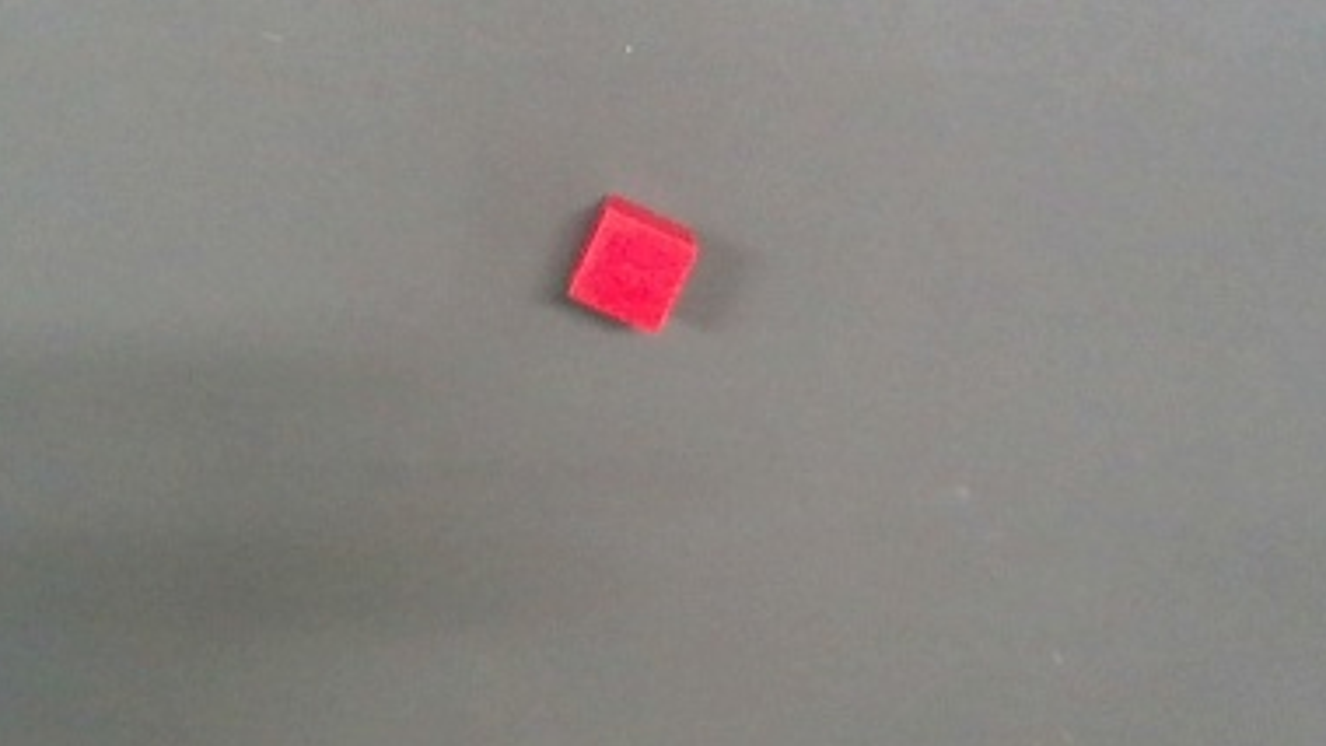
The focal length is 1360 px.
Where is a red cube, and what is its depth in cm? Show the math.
Pixel: (635, 264)
Edge pixels: (610, 318), (656, 215)
Size in pixels = √((656 - 610)² + (318 - 215)²) = 113 px
True size ≈ 4.1 cm
Depth = focal length × true size / size in pixels = 1360 × 4.1 / 113 = 49.3 cm
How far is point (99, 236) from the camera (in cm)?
51.2
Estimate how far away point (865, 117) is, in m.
0.518
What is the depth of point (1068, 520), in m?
0.556
